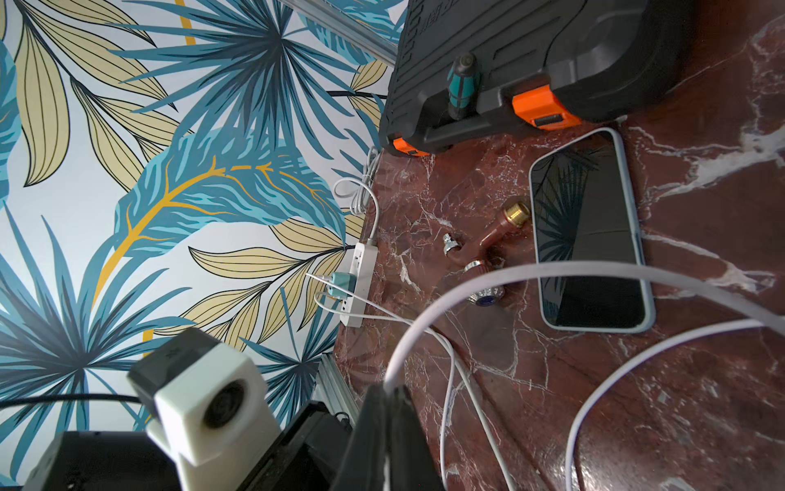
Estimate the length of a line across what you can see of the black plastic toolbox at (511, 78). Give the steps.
True size ≈ 35.2 cm
Edges: (391, 78), (679, 78)
Apparent size = 679 − 391 = 288 px
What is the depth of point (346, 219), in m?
0.707
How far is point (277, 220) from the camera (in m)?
0.632
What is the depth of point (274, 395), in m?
0.689
